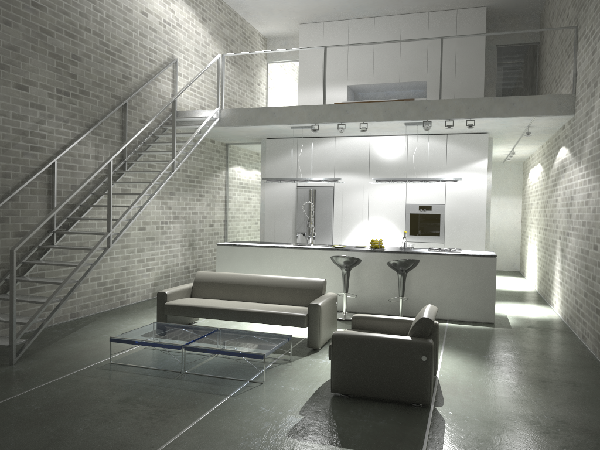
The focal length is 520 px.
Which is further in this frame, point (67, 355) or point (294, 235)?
point (294, 235)

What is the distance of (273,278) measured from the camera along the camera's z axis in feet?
21.8

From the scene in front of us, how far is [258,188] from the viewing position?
1120cm

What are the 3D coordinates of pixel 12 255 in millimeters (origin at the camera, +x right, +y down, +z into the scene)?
(-2792, 292, 5037)

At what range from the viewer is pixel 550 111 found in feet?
24.5

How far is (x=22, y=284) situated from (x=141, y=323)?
5.03 ft

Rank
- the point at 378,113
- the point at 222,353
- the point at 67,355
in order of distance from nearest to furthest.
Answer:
the point at 222,353, the point at 67,355, the point at 378,113

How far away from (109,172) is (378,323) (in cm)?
373

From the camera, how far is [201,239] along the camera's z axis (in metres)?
10.5

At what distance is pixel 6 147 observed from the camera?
19.7ft

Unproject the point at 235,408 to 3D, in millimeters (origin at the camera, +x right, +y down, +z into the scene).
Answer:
(-504, 1439, 4084)

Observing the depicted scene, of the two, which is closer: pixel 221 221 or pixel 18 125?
pixel 18 125

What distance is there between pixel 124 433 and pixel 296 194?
7.03 meters

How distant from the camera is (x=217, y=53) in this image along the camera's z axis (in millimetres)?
10910

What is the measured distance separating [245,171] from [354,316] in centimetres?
672

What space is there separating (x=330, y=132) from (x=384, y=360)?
5.96m

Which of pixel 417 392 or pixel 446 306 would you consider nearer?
pixel 417 392

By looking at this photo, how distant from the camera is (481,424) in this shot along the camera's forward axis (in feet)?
12.7

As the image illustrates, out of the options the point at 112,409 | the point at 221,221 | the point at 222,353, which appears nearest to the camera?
the point at 112,409

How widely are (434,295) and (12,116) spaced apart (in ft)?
19.7

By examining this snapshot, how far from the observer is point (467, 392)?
4.54 meters

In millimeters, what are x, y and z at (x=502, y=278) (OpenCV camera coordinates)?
(4977, 1304, 12776)

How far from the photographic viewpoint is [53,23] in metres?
6.62
